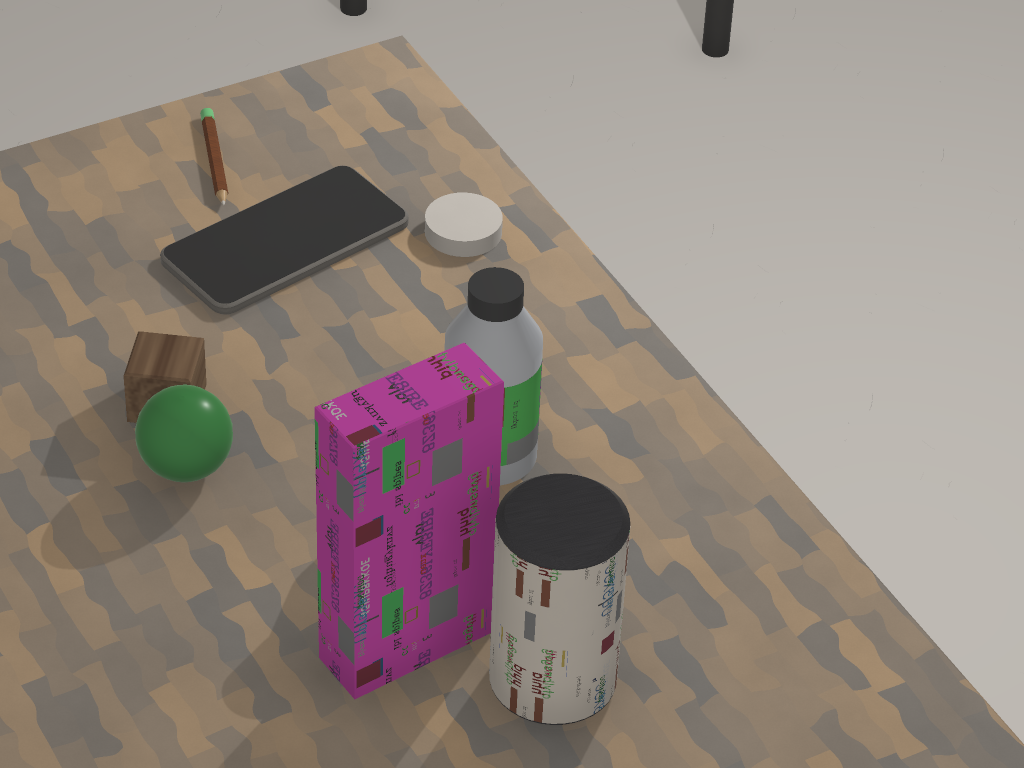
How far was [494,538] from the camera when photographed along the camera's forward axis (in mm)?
1435

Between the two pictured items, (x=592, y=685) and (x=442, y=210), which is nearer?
(x=592, y=685)

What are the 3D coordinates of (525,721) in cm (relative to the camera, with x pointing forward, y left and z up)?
(143.9, -0.7, -17.2)

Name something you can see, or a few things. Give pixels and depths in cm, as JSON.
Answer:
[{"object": "cap", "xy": [463, 224], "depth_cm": 171.5}, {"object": "ball", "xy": [184, 433], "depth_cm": 152.3}]

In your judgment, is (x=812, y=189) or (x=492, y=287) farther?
(x=812, y=189)

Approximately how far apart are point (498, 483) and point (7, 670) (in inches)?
10.83

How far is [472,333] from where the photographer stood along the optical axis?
1507 mm

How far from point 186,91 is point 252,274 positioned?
3.886ft

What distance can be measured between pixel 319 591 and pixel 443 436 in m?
0.12

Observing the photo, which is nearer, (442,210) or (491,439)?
(491,439)

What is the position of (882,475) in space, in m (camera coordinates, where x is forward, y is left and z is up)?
(2.451, -0.322, -0.080)

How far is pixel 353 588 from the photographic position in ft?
4.56

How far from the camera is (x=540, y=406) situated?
5.299 ft

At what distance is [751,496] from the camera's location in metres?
1.57

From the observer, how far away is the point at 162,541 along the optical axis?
1.52 m

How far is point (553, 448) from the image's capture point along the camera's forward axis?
158.9 centimetres

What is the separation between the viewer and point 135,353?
5.184ft

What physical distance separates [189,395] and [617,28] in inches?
58.26
